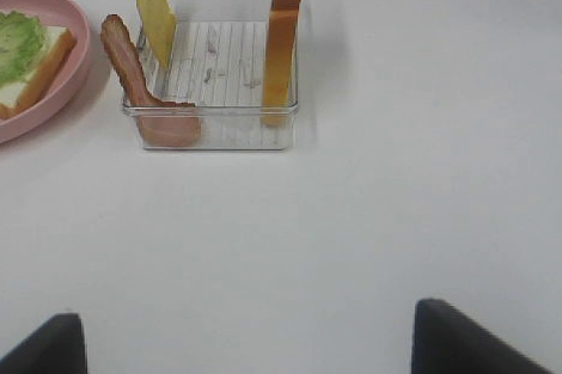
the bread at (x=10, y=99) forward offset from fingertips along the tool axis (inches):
15.0
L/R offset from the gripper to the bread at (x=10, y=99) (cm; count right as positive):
-17.7
